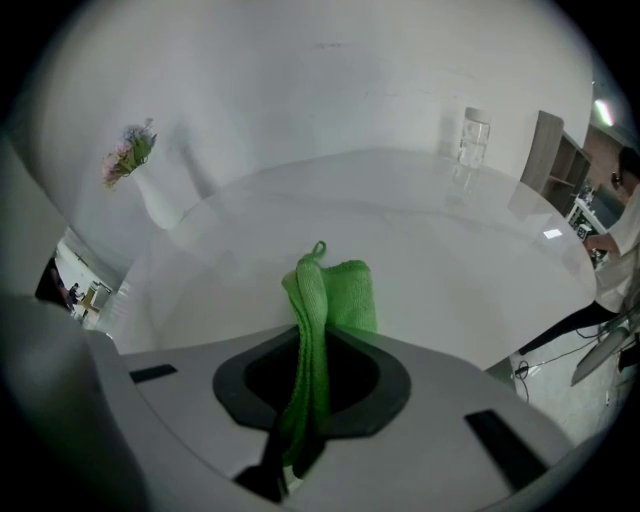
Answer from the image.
The distance from the camera to the spot at pixel (256, 327) is 128mm.
Compared with the spot at pixel (375, 325), the spot at pixel (323, 112) is farther from the lens by 215mm.
Between the spot at pixel (326, 252) and the spot at pixel (288, 152), the object deeper in the scene is the spot at pixel (288, 152).
The straight-line distance between the spot at pixel (326, 252) and the spot at pixel (323, 112) is 417mm.
The spot at pixel (206, 287) has a depth from the camera of 173mm.
The depth at the spot at pixel (418, 158) is 307mm.
